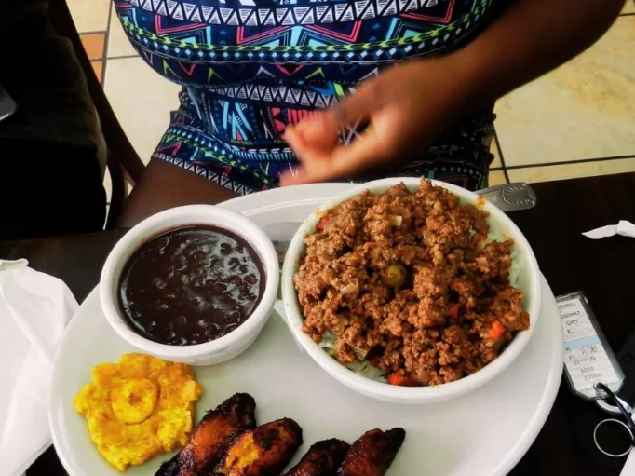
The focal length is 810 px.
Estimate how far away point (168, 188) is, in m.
0.64
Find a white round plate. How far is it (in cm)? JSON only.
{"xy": [319, 409], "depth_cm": 48.6}
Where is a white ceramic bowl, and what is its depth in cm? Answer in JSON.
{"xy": [417, 394], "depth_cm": 44.7}
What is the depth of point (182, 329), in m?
0.48
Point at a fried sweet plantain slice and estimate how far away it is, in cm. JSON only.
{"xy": [205, 446], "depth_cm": 45.4}
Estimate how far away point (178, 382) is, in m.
0.48
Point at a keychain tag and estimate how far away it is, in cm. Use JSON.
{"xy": [587, 352], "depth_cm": 50.4}
